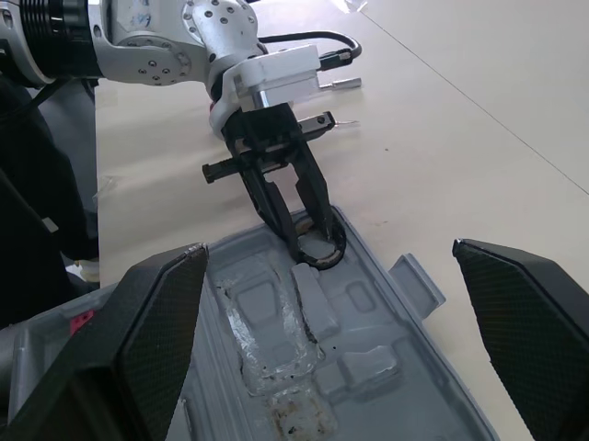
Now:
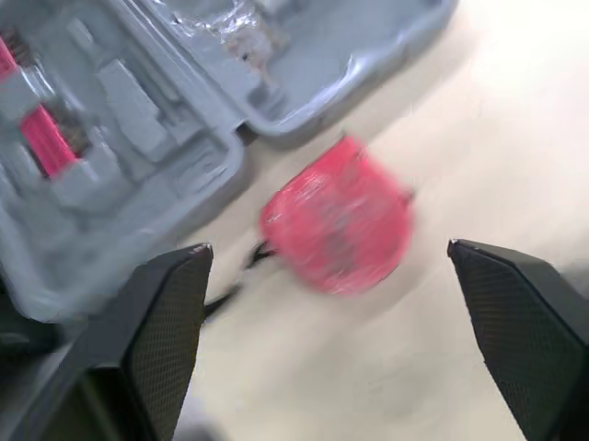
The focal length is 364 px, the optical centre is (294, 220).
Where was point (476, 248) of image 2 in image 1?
on the gripper
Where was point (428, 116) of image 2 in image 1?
out of view
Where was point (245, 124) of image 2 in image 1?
out of view
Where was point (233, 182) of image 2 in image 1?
out of view
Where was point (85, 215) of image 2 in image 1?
out of view
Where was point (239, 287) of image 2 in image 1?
out of view
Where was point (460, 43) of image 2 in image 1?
out of view
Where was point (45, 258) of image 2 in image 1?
out of view
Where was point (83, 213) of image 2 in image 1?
out of view
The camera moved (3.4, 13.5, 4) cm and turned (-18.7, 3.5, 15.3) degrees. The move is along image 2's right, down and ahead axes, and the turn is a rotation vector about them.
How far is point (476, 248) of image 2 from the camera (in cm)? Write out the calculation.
Match in image 1: it moves with the camera, so can't triangulate
Depth ≈ 9.0 cm
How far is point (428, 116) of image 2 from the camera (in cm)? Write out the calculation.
Match in image 1: out of view, so can't triangulate
Depth ≈ 16.8 cm
